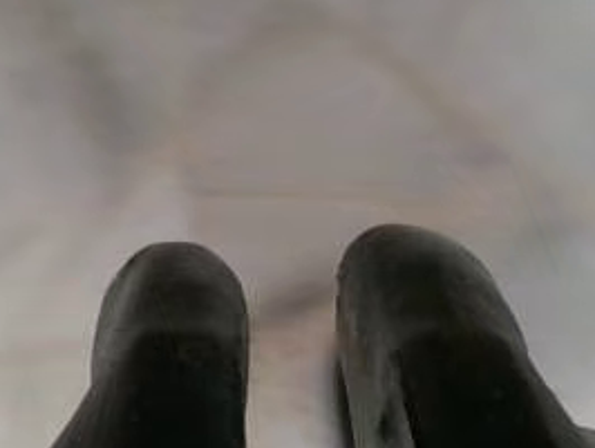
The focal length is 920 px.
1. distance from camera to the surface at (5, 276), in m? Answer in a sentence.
From the lens, the surface at (5, 276) is about 0.667 m away.
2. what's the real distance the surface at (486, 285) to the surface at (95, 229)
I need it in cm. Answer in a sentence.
Taking depth into account, the surface at (486, 285) and the surface at (95, 229) are 58.8 cm apart.
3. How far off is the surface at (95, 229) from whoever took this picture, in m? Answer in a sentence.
From the lens, the surface at (95, 229) is about 0.659 m away.
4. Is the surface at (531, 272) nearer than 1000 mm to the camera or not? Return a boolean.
true
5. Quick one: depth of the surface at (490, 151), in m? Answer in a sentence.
The range from the camera to the surface at (490, 151) is 0.650 m.
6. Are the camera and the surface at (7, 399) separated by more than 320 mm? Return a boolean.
true
